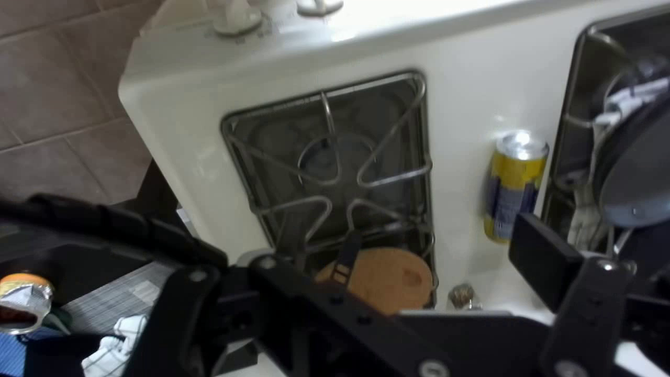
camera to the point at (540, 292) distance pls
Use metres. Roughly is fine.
It's about 0.14m away.

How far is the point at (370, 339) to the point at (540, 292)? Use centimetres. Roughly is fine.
Roughly 9cm in a straight line.

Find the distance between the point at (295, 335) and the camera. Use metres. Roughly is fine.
The point at (295, 335) sits about 0.10m away.

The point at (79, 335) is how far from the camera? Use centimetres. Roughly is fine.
That's 79cm.

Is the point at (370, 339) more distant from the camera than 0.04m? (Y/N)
Y.

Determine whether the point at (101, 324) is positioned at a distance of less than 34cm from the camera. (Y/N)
N.

